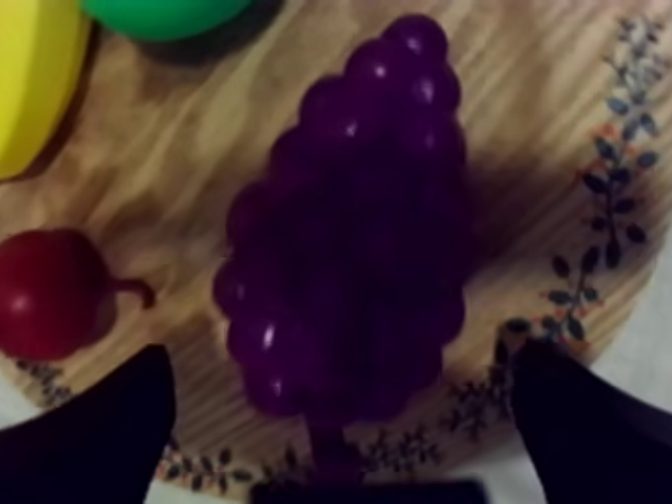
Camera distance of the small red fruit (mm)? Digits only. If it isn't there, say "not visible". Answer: 155
